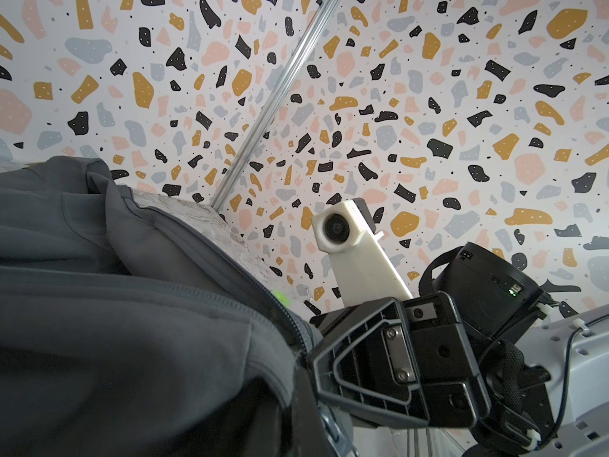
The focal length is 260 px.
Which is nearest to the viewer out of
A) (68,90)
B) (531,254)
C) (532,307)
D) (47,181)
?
(532,307)

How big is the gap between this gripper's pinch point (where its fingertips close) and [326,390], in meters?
0.03

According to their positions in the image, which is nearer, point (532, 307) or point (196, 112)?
point (532, 307)

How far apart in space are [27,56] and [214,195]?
503 millimetres

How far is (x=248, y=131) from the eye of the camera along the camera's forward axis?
2.596ft

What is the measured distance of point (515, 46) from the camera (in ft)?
2.05

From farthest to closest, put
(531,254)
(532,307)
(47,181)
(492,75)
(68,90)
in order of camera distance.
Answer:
(492,75), (531,254), (68,90), (47,181), (532,307)

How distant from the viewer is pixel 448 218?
24.99 inches

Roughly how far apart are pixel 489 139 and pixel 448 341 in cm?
62.5

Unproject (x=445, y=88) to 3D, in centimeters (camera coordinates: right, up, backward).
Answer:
(33.3, 31.2, -66.0)

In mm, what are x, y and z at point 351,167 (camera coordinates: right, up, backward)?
(121, 151, -712)

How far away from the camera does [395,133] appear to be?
0.69 metres

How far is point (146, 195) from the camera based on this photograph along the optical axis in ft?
1.82

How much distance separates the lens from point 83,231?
0.854 feet

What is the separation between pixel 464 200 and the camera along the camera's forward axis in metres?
0.63

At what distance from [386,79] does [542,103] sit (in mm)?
328

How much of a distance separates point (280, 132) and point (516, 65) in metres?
0.57

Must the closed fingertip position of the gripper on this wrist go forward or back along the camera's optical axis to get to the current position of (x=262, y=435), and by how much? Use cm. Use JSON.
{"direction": "back", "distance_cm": 3.1}

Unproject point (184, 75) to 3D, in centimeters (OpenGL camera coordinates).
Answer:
(-26.2, 30.8, -54.4)

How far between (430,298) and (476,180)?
0.56 metres

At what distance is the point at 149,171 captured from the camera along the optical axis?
1.951ft

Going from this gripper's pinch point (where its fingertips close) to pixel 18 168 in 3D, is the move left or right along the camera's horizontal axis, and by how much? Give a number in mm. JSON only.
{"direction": "left", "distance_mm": 429}

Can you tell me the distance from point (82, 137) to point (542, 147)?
92.9cm

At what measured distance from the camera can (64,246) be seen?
9.22 inches

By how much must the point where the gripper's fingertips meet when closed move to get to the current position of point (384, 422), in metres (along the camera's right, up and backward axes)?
(0.048, -0.035, -0.036)

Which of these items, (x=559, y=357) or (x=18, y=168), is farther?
(x=18, y=168)

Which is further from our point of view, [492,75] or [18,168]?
[492,75]
